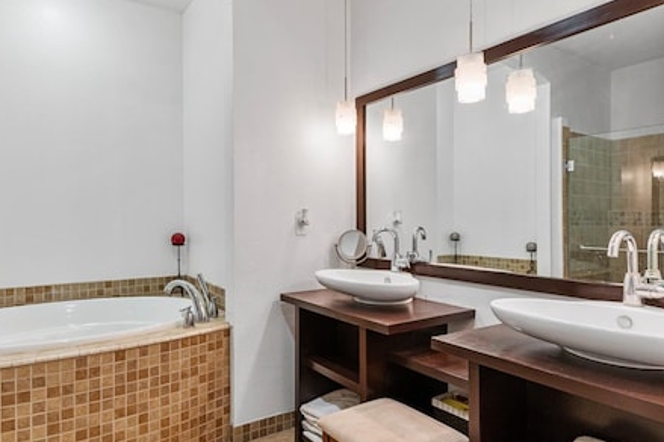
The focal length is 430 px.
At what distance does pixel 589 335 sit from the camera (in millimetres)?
1153

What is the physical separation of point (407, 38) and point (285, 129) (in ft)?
2.80

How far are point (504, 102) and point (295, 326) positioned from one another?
5.19 ft

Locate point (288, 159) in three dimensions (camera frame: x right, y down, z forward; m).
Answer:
(-0.27, -0.37, 2.55)

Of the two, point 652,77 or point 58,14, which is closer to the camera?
point 652,77

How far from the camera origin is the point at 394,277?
235 centimetres

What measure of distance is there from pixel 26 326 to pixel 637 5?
3.54 m

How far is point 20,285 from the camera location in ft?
8.76

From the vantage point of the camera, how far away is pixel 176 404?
6.95 feet

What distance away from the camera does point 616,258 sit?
5.52 ft

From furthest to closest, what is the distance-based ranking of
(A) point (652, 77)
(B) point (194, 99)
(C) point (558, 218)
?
(B) point (194, 99) → (C) point (558, 218) → (A) point (652, 77)

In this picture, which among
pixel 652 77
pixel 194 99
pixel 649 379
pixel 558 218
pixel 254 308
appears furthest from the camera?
pixel 194 99

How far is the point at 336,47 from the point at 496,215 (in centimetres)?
148

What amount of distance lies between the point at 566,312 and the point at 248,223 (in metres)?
1.57

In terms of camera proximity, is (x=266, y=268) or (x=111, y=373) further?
(x=266, y=268)

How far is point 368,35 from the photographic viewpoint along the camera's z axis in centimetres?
267

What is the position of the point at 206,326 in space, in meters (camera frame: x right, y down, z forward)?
(-0.71, 0.58, 2.33)

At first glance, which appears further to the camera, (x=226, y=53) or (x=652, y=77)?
(x=226, y=53)

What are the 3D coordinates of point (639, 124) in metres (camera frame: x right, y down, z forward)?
(1.09, -0.34, 1.62)

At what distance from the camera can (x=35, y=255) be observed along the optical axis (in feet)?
8.95

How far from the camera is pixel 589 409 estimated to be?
1.57 metres

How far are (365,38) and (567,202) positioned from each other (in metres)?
1.56

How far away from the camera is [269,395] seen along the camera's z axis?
2.48 m
